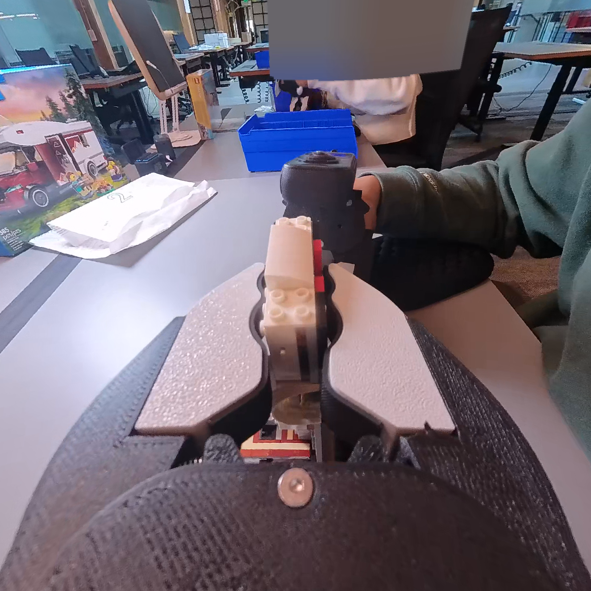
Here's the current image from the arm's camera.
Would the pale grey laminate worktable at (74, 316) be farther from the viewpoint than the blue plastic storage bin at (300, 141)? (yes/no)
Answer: no
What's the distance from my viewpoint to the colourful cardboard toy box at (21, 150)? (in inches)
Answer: 17.7 in
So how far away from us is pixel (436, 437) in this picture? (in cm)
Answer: 6.2 cm
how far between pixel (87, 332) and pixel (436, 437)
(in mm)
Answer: 383 mm
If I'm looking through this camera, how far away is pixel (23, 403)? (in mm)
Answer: 276 mm
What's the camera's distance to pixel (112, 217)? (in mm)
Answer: 476 mm
